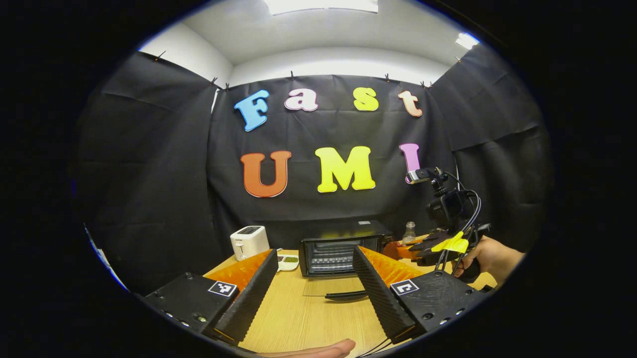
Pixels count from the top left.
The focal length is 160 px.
Question: Guess how far the small dish at x=287, y=261 is from the lens. (Unit: cm)
Answer: 64

Question: ok so the black electric oven at x=369, y=229 and the handle at x=346, y=295, which one is further away from the camera in this shot
Answer: black electric oven

Question: Can you measure the white toaster at x=249, y=241 to the handle at x=346, y=295? (Unit: cm)
Answer: 47

Question: What is the distance between the camera and point x=349, y=193? (Unit: cm)
Answer: 91

Question: Let me know the depth of point x=322, y=199. (Unit: cm)
Answer: 92

Question: Give the depth of the white toaster at x=249, y=241 relative to the camera. (Unit: cm)
Answer: 61

Question: What's the z-distance of point x=357, y=212 from the camera? (Unit: cm)
Answer: 89

